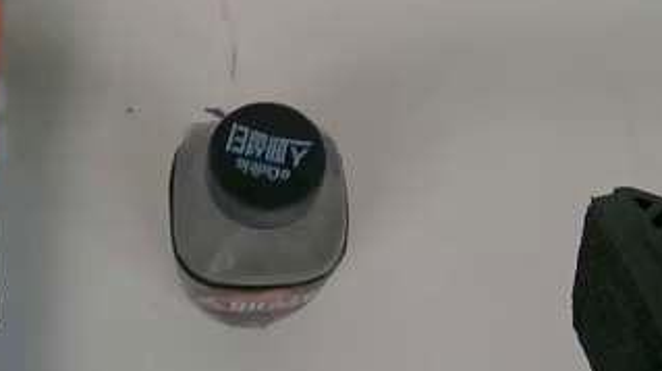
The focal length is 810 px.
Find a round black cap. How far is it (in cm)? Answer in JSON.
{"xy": [268, 154], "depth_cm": 26.1}
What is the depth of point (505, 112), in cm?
46.8
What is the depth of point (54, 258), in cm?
40.2
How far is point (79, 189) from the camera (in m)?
0.42
